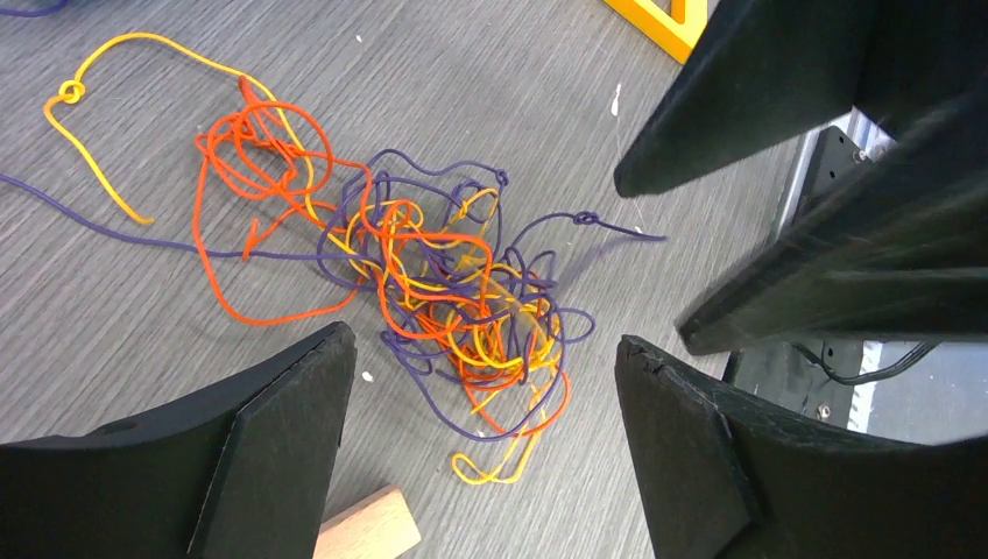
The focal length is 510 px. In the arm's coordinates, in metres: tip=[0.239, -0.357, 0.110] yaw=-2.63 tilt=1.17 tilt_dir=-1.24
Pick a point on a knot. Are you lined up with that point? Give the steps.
Knot: pixel (70, 90)
Spot straight below the gripper: (404, 370)
Gap right in the picture ≈ -0.145 m
Gap up in the picture ≈ 0.107 m
Picture right, in the arm's axes = (cos(yaw), sin(yaw)) = (cos(-2.63), sin(-2.63)) = (-0.872, -0.490)
Picture up, in the arm's axes = (-sin(yaw), cos(yaw)) = (0.490, -0.872)
Move = gap right · picture right + gap up · picture up = -0.145 · (-0.872, -0.490) + 0.107 · (0.490, -0.872) = (0.179, -0.022) m
Target = tip + move = (0.239, -0.357) + (0.179, -0.022) = (0.418, -0.379) m
Length of the move = √(0.179² + (-0.022)²) = 0.180 m
Lined up (within 0.02 m)? 0.180 ≥ 0.02, so no
